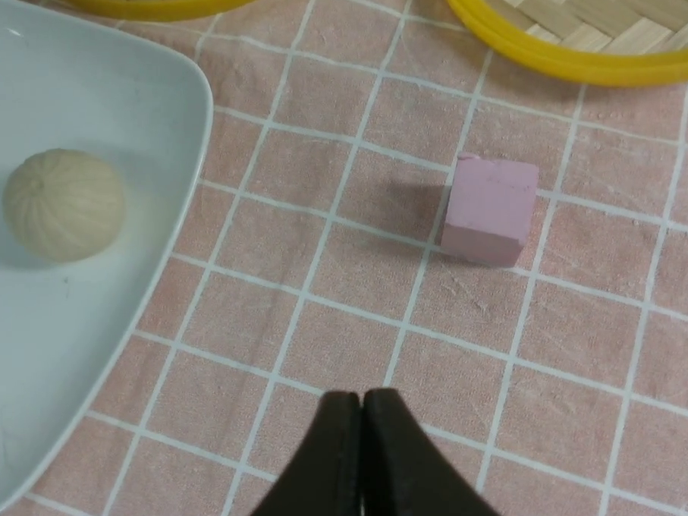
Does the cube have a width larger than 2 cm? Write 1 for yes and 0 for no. 1
